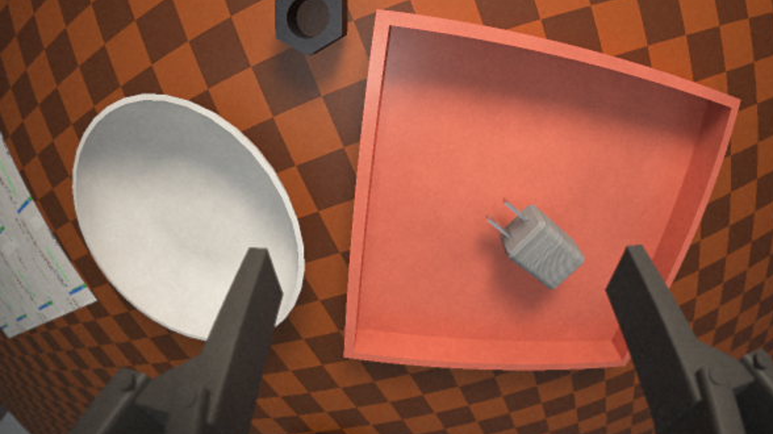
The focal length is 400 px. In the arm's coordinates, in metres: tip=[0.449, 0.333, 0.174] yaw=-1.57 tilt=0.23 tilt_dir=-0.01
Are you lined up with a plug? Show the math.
Plug: at (539, 245)
Where the gripper would land: (431, 140)
Gap right in the picture ≈ 0.057 m
Gap up in the picture ≈ -0.048 m
Picture right, in the arm's axes = (cos(yaw), sin(yaw)) = (cos(-1.57), sin(-1.57)) = (0.001, -1.000)
Picture up, in the arm's axes = (-sin(yaw), cos(yaw)) = (1.000, 0.001)
Move = gap right · picture right + gap up · picture up = 0.057 · (0.001, -1.000) + (-0.048) · (1.000, 0.001) = (-0.048, -0.057) m
Goal = tip + move = (0.449, 0.333) + (-0.048, -0.057) = (0.401, 0.276) m
Distance to move = √((-0.048)² + (-0.057)²) = 0.075 m
Lined up (within 0.02 m)? 0.075 ≥ 0.02, so no
